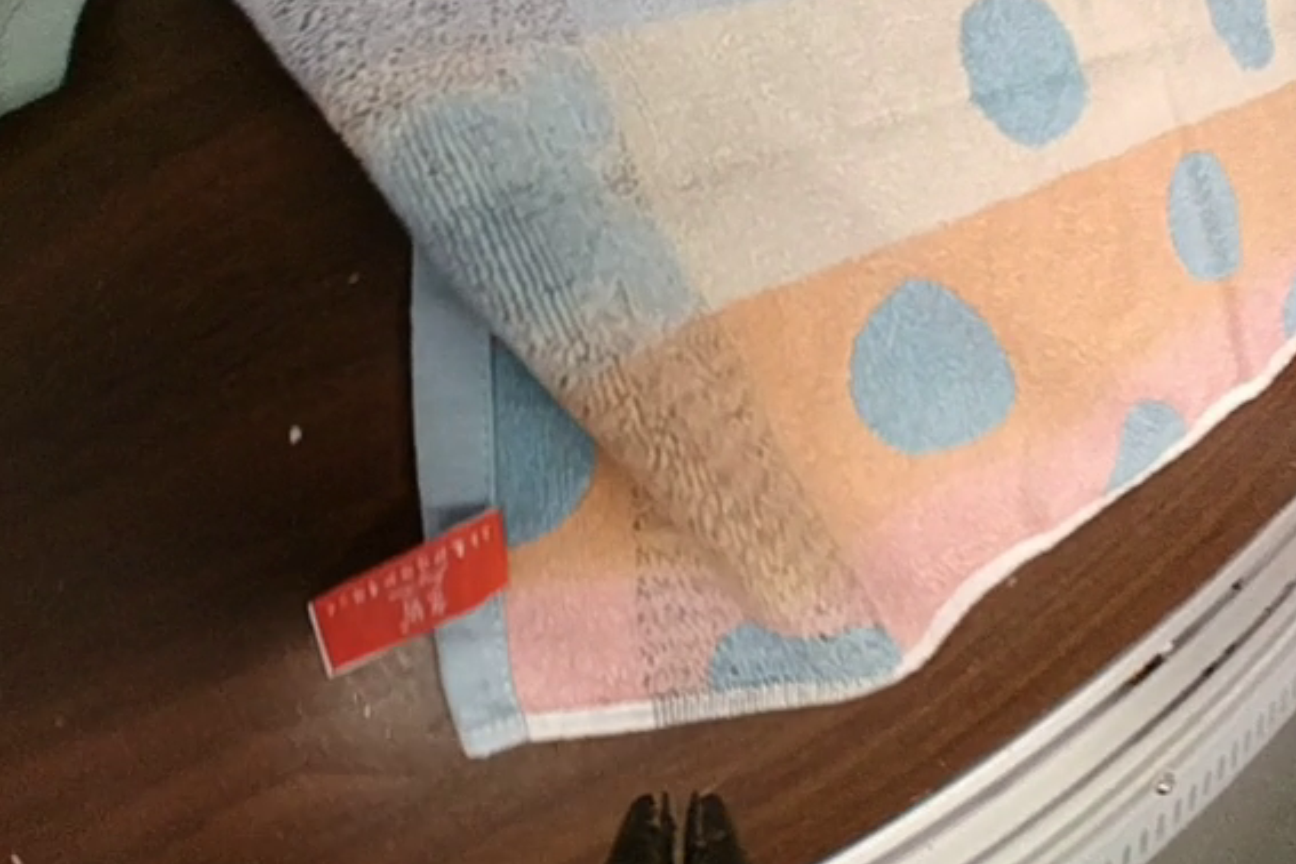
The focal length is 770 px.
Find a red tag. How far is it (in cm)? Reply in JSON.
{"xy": [444, 579], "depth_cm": 14.2}
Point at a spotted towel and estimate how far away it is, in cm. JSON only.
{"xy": [860, 209], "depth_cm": 16.7}
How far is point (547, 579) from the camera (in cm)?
15.8
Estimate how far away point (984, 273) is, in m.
0.18
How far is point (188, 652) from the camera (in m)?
0.14
